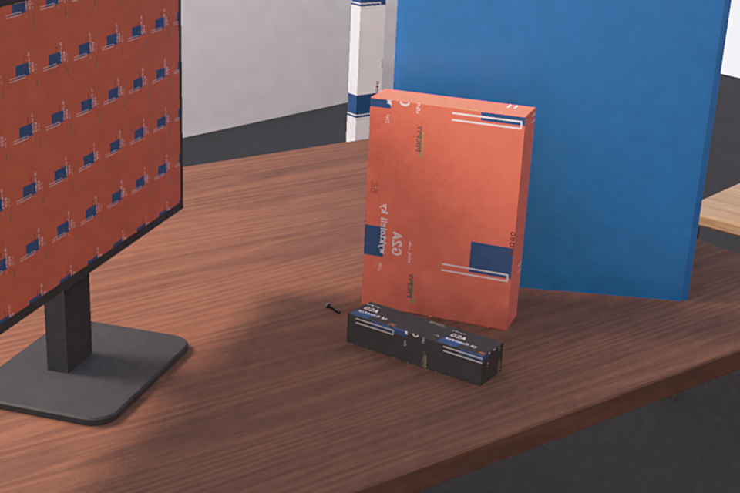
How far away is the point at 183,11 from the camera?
457.1 cm

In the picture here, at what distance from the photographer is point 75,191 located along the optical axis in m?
1.243

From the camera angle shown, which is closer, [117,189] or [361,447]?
[361,447]

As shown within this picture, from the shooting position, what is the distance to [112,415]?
4.005 ft

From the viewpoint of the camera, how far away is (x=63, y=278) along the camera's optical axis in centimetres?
124.3

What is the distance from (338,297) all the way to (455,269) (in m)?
0.172

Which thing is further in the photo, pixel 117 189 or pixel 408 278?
pixel 408 278

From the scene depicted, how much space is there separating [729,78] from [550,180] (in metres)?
5.117

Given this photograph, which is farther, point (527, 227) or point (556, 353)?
point (527, 227)

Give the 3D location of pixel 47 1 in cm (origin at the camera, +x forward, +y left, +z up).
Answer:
(113.9, 31.0, 23.5)

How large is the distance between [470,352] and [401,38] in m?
0.443

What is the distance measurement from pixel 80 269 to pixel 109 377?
124 mm

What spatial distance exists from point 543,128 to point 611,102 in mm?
93

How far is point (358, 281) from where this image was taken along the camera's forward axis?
1.622 meters

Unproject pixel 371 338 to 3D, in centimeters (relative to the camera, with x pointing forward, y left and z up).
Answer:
(141.0, -0.2, -11.0)

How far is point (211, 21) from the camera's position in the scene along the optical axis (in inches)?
184.71

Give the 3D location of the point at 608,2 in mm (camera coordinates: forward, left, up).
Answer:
(1485, -299, 305)

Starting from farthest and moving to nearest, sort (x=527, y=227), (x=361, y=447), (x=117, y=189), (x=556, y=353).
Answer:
(x=527, y=227)
(x=556, y=353)
(x=117, y=189)
(x=361, y=447)

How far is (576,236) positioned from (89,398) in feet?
2.262

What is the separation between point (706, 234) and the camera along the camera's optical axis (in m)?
3.896

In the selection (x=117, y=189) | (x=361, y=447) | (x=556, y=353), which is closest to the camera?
(x=361, y=447)

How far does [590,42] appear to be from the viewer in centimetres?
150.4

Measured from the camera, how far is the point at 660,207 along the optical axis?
156.6 cm
